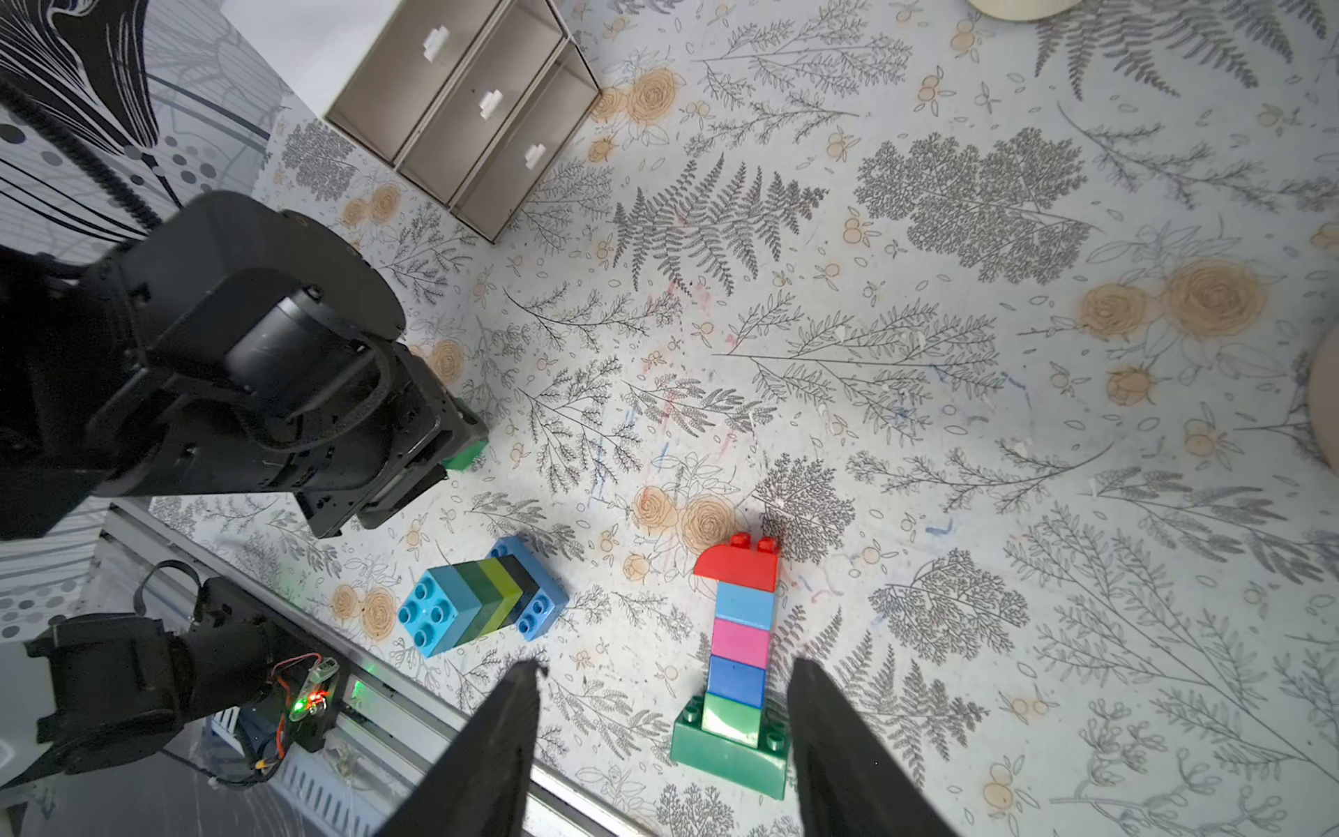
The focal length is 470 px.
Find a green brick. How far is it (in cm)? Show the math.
Location: (732, 719)
Opposite edges: (703, 711), (759, 729)
Span in the image = √((759 - 703)² + (729 - 711)²) = 59 px
Actual span ≈ 3.1 cm
Distance = focal length × actual span / span in the image = 470 × 3.1 / 59 = 24.7 cm
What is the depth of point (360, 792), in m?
0.368
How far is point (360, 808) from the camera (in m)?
0.366
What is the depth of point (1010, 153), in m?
0.282
